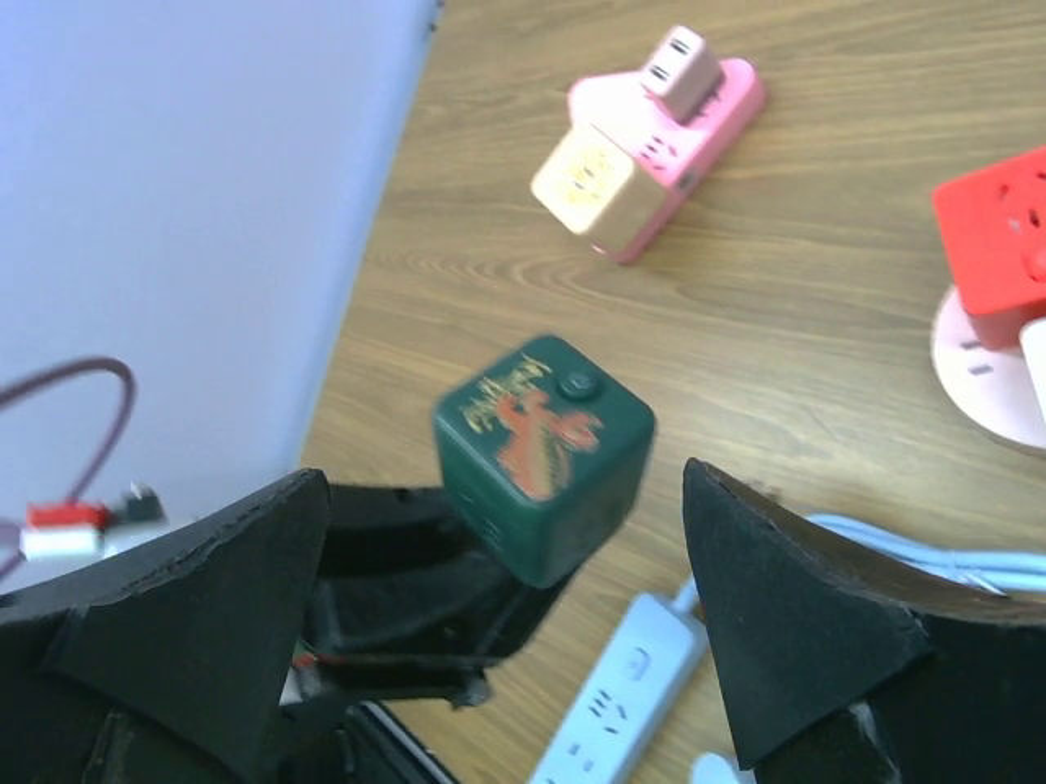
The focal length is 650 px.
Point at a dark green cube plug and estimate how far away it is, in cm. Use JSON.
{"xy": [543, 440], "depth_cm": 19.9}
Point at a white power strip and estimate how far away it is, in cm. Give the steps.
Pixel: (651, 654)
Endpoints: (592, 670), (663, 713)
Span in the image = √((663 − 592)² + (713 − 670)²) = 83 px
Actual span ≈ 4.7 cm
Distance = focal length × actual span ÷ span in the image = 650 × 4.7 ÷ 83 = 36.8 cm
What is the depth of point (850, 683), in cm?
7.3
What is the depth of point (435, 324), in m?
0.61
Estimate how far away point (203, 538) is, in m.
0.10
